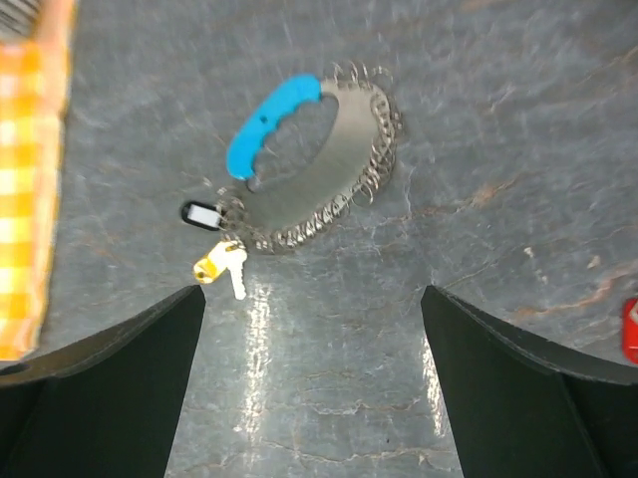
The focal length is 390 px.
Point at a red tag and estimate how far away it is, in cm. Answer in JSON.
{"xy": [630, 311], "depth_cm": 29.1}
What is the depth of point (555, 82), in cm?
31.7
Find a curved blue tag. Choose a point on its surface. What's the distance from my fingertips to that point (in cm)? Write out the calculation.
Where the fingertips would meet: at (312, 294), depth ≈ 14.9 cm
Curved blue tag: at (302, 89), depth ≈ 35.7 cm
Ahead = object depth − fingertip depth = 35.7 − 14.9 = 20.8 cm
Right of the fingertips ≈ -1.2 cm
Down from the fingertips ≈ -15.9 cm
Total distance = √(ahead² + right² + down²) = √(20.8² + (-1.2)² + (-15.9)²) = 26.2 cm
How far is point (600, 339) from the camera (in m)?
0.294
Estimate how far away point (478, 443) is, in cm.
9.9
